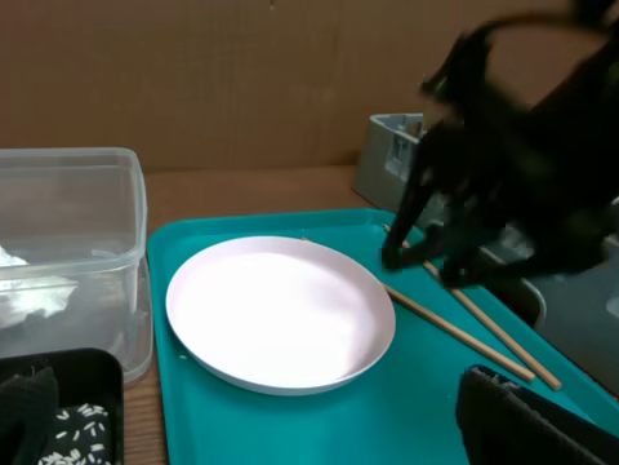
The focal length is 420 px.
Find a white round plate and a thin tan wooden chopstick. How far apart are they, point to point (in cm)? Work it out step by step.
White round plate: at (281, 314), depth ~ 35.8 cm
Thin tan wooden chopstick: at (517, 349), depth ~ 34.5 cm
Gap in the image plane ~ 19.7 cm
Depth gap = 35.8 - 34.5 = 1.3 cm
Straight-line distance = sqrt(gap in the image plane**2 + depth gap**2) = sqrt(19.7**2 + 1.3**2) = 19.7 cm
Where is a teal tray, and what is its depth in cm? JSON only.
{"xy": [382, 420], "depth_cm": 28.1}
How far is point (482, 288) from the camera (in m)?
0.40
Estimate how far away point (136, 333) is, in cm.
27.2
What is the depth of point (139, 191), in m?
0.31
